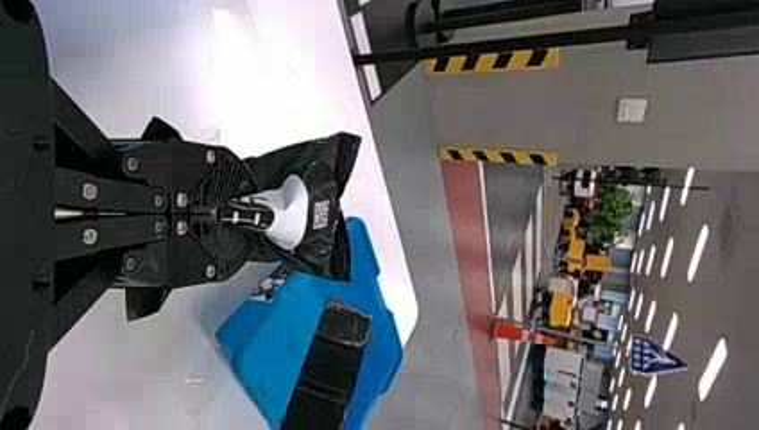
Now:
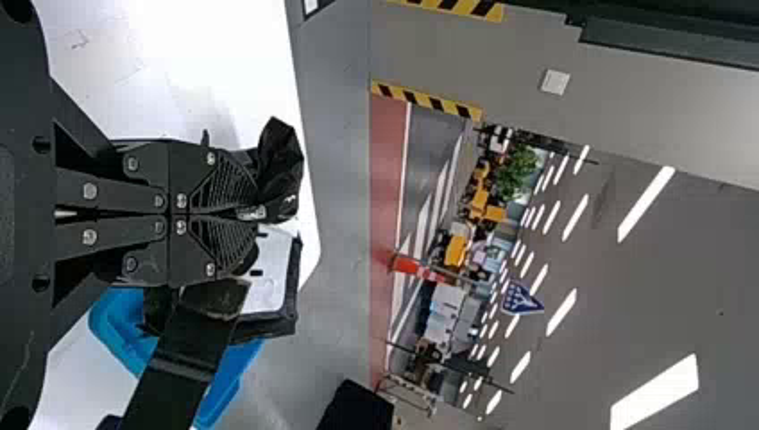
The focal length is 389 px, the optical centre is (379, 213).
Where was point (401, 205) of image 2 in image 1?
[491, 266]
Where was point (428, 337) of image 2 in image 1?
[549, 413]
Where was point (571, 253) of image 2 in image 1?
[704, 295]
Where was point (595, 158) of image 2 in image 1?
[703, 183]
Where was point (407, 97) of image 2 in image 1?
[477, 156]
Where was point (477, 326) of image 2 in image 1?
[605, 397]
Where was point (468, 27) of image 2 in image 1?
[525, 79]
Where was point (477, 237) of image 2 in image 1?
[582, 292]
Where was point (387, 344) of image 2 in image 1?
[502, 424]
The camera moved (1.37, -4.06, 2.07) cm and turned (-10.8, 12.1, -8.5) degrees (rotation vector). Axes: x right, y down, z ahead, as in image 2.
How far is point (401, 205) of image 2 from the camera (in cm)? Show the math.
Same point in image 1: (491, 266)
Lens distortion: small
Without the rotation = (491, 266) rotated by (10.8, -12.1, 8.5) degrees = (402, 201)
Parallax in y = 201 - 205 = -4 px, too small to triangulate
Estimated depth: about 478.4 cm
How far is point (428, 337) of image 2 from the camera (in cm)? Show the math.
Same point in image 1: (549, 413)
Lens distortion: small
Without the rotation = (549, 413) rotated by (10.8, -12.1, 8.5) degrees = (428, 333)
Parallax in y = 333 - 337 = -4 px, too small to triangulate
Estimated depth: about 893.9 cm
